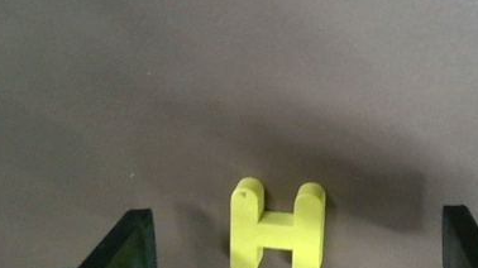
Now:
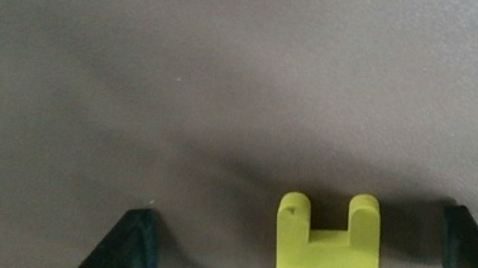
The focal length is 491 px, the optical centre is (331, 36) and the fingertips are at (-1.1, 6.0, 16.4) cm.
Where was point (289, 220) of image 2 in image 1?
[241, 203]
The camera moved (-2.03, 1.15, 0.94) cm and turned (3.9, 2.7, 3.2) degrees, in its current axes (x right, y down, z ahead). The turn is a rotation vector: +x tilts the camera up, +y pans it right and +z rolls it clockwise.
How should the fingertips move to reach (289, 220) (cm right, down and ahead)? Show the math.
Same point in image 1: (241, 203)
Lens distortion: small
Corrected for the turn = (241, 203) rotated by (-3.9, -2.7, -3.2) degrees = (225, 249)
Parallax in x = 225 - 289 = -64 px
Pixels from centre = 225 - 331 = -106 px
Depth = (focal length * move right - pixels from centre * move ahead) / parallax = (491 * (-2.03) - (-106) * 0.94) / (-64) = (-996.73 - (-99.64)) / (-64) = -897.09 / (-64) = 14.0 cm
Right of the camera = (x - centre x) * depth / focal length = (289 - 331) * 14.0 / 491 = -1.2 cm
Down from the camera = (y - centre y) * depth / focal length = (220 - 36) * 14.0 / 491 = 5.2 cm
From the fingertips = (right, down, depth) - fingertips = (-1.2, 5.2, 14.0) - (-1.1, 6.0, 16.4) = (-0.1, -0.8, -2.4) cm
Is that point where the fingertips would close? yes
